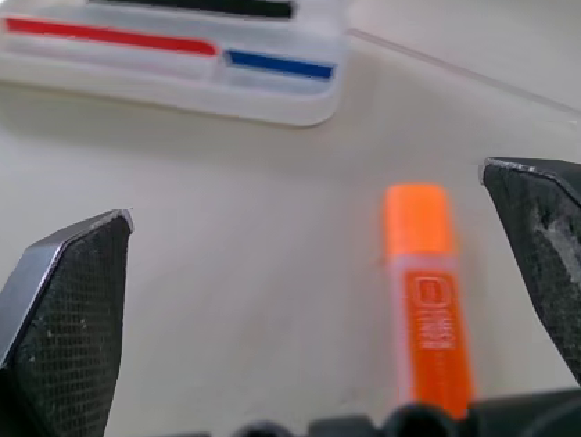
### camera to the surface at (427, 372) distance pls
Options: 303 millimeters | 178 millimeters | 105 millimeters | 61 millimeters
178 millimeters

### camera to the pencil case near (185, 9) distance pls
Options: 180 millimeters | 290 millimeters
290 millimeters

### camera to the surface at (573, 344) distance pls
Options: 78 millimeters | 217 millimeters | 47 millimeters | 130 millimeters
78 millimeters

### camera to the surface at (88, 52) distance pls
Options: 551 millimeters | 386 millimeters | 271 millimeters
271 millimeters

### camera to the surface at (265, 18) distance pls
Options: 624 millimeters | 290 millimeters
290 millimeters

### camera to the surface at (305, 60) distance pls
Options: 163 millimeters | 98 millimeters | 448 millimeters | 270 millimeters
270 millimeters

